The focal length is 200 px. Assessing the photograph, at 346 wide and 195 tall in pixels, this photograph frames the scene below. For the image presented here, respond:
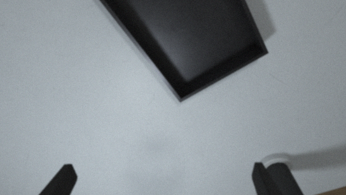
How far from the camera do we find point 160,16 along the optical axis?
0.374 metres

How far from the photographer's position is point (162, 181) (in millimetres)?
627

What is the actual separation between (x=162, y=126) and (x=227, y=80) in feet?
0.635

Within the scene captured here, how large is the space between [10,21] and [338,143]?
805mm

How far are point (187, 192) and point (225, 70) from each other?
44.2 cm

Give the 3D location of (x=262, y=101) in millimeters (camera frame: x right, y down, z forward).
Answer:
(208, 8, 471)

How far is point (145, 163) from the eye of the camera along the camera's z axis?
58.5 centimetres

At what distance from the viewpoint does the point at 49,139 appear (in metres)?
0.539

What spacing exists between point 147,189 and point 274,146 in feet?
1.310

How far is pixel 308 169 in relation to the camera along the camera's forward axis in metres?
0.596

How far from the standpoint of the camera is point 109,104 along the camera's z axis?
48.1cm

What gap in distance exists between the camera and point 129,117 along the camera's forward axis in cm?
49.9

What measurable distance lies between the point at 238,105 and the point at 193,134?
0.450ft

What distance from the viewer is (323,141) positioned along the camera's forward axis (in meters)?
0.536

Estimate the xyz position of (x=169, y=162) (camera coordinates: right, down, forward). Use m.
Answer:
(-0.010, 0.185, 0.583)

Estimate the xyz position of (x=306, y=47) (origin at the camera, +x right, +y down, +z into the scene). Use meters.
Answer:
(0.268, -0.101, 0.402)

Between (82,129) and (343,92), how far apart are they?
62.6cm

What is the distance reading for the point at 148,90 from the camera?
46.0 cm
